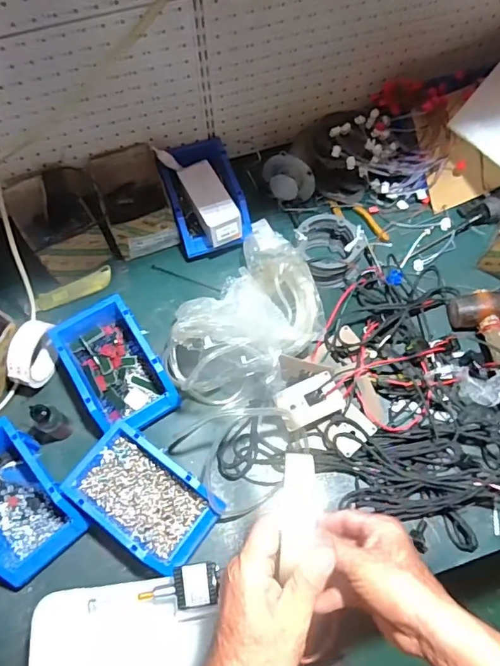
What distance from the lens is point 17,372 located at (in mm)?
690

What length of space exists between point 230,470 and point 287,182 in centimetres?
46.5

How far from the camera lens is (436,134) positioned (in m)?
0.79

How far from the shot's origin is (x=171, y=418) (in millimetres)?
743

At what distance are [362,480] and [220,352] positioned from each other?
27.6cm

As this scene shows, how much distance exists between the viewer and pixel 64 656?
524mm

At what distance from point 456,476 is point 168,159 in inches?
25.39

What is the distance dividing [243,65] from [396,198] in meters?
0.34

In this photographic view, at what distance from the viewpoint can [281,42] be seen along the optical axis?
72.5 centimetres

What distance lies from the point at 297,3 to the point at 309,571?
0.70 metres

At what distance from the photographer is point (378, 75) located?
84.0 centimetres

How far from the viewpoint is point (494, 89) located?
0.74 meters

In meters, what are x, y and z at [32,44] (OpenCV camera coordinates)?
(-0.270, -0.359, 0.616)

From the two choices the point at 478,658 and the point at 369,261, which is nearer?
the point at 478,658

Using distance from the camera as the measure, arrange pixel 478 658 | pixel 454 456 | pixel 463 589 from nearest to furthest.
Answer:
pixel 478 658, pixel 454 456, pixel 463 589

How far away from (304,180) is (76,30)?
395 mm

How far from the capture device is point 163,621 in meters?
0.54

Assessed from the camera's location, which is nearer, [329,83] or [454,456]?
[454,456]

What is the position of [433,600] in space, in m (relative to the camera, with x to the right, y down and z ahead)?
(0.146, 0.213, 0.394)

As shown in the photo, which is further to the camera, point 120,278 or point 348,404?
point 120,278

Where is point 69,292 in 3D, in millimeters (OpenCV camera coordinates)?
(-291, -65, 802)

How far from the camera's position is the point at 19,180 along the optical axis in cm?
79.6

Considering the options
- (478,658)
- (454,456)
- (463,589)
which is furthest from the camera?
(463,589)
